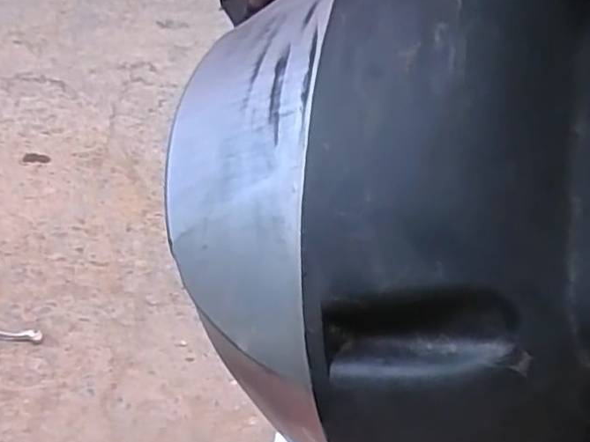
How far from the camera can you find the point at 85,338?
1.108m

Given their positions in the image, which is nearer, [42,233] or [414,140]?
[414,140]

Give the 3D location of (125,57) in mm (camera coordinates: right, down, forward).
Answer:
(-559, -520, 2134)

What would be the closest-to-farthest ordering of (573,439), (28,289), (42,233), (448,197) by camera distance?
1. (448,197)
2. (573,439)
3. (28,289)
4. (42,233)

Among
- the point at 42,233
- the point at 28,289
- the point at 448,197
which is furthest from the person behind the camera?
the point at 42,233

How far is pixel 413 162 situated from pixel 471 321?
3.8 cm

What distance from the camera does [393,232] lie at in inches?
5.58

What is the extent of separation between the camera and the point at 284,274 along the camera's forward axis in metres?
0.151

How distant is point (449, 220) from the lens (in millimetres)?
142

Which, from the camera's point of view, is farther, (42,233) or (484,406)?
(42,233)

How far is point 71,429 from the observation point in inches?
36.83

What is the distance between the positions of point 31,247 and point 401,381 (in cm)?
128.5

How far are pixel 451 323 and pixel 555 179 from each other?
41mm

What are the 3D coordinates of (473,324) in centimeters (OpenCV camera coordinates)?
(4.0, 2.4, 14.5)

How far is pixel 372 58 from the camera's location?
6.14 inches

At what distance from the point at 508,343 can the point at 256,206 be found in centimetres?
6.7

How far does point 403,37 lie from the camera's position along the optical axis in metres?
0.156

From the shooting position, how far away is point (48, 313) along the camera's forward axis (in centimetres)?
113.4

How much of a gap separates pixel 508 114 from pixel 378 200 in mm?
36

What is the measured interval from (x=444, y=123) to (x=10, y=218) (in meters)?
1.380

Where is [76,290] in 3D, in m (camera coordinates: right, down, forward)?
(-0.435, 0.140, 1.213)

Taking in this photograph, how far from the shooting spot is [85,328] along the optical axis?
112.3 centimetres

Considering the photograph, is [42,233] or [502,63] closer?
[502,63]
